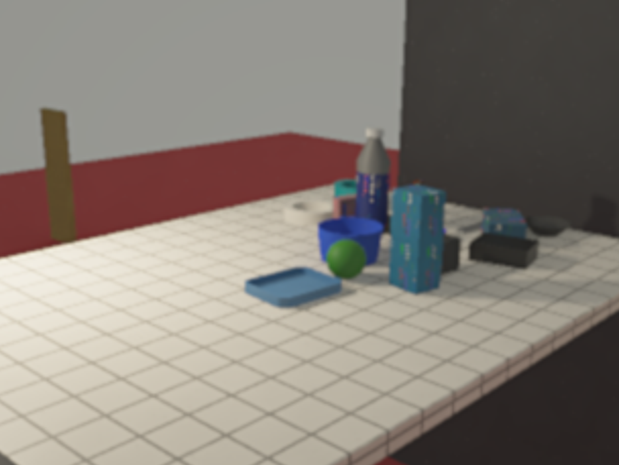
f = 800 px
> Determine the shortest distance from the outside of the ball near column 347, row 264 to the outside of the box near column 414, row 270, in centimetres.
4
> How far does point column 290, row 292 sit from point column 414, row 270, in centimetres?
18
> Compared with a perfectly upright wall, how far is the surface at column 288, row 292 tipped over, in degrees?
86
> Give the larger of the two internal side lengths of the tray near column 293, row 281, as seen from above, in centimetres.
11
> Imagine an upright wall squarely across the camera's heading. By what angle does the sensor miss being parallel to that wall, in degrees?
16
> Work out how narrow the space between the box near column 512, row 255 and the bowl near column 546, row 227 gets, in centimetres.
11
